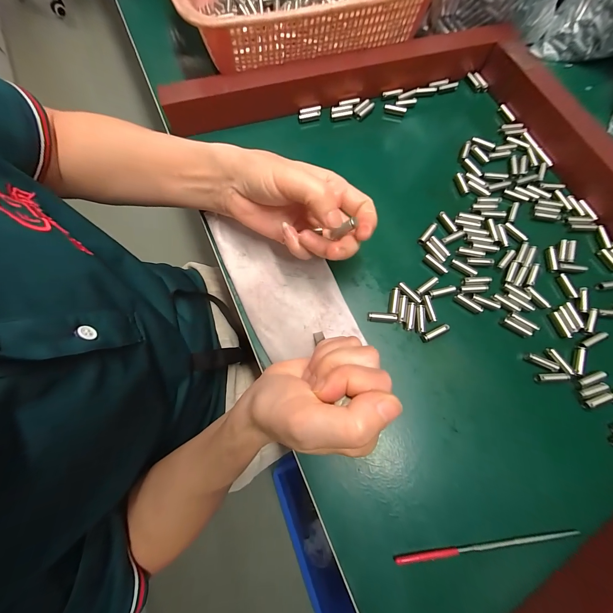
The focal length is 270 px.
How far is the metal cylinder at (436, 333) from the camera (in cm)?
23.5
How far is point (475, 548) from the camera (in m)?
0.19
